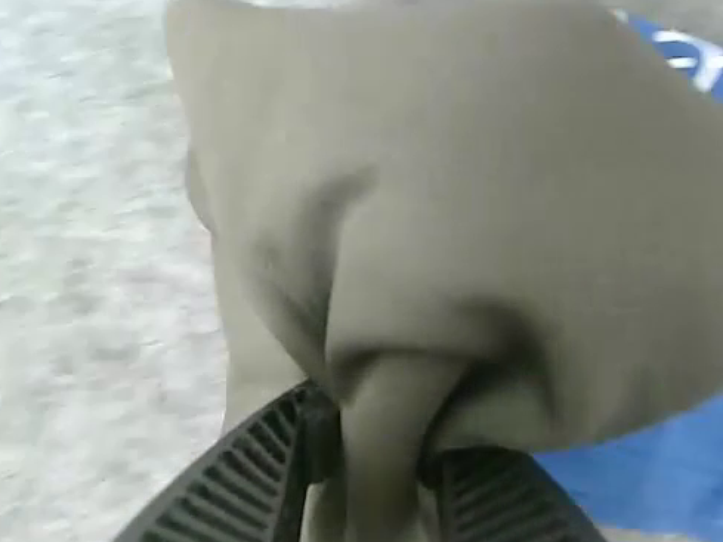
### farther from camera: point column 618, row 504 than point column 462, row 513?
Yes.

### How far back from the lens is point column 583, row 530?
8.8 centimeters.

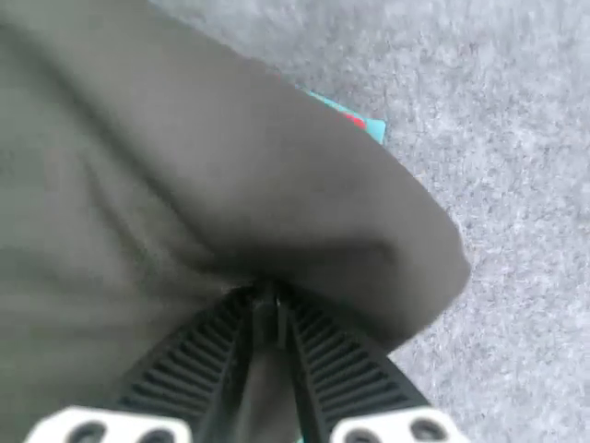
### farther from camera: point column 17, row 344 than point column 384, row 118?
No.

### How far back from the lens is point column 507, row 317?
21.8 centimeters.

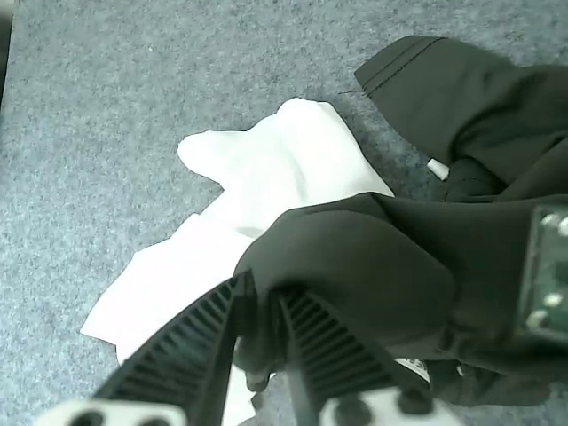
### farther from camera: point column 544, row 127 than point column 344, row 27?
No.

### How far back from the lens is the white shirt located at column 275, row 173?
23.8 centimeters.

